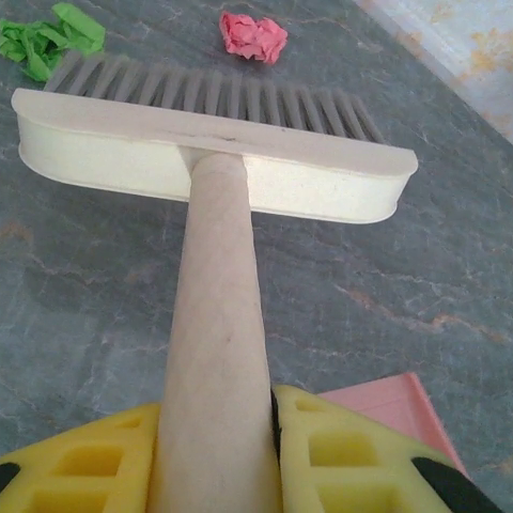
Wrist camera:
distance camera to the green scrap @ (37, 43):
26.8 cm
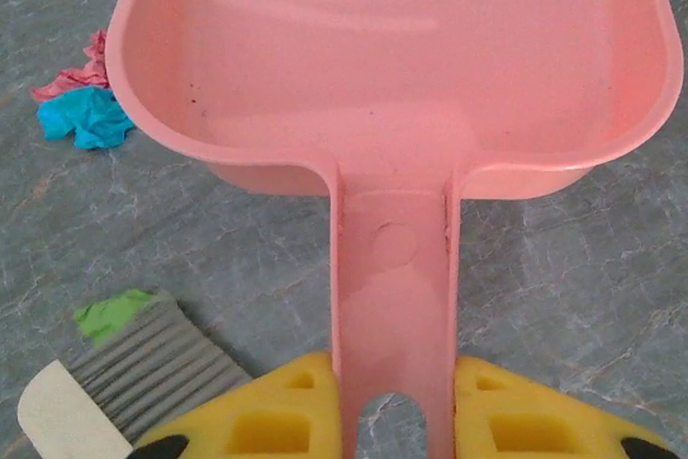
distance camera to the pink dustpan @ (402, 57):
14.2 cm
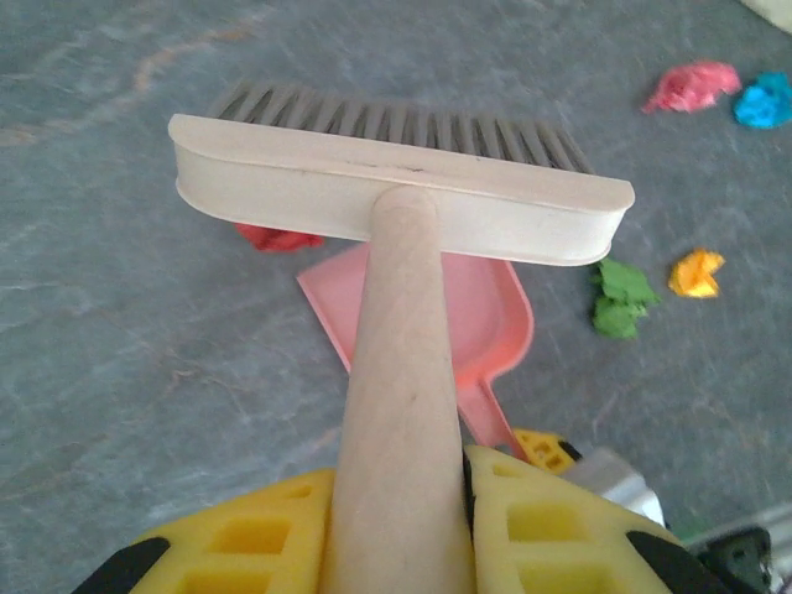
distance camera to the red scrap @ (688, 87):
39.2 cm
